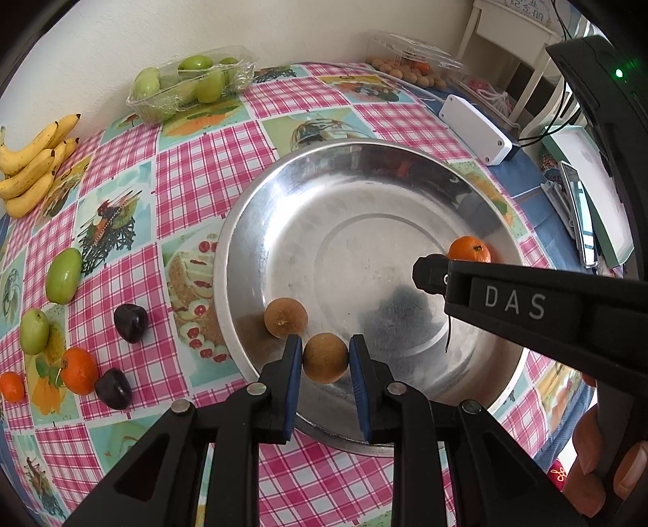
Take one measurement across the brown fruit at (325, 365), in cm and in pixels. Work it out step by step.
Actual size ~ 2.7 cm
Edges: (325, 332), (325, 384)
Apparent size = 384 - 332 = 52 px
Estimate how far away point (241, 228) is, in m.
0.15
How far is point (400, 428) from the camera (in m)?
0.06
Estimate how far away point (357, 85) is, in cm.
29.7
